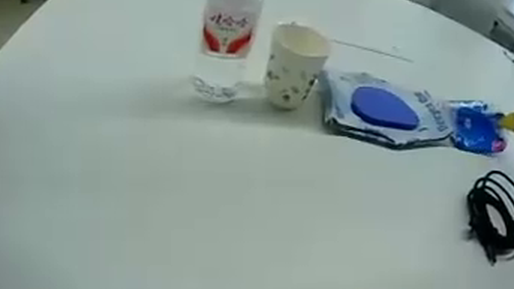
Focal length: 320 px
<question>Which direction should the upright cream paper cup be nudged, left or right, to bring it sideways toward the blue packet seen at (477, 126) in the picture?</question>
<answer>right</answer>
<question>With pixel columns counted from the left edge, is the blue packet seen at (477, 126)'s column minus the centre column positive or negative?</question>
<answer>positive</answer>
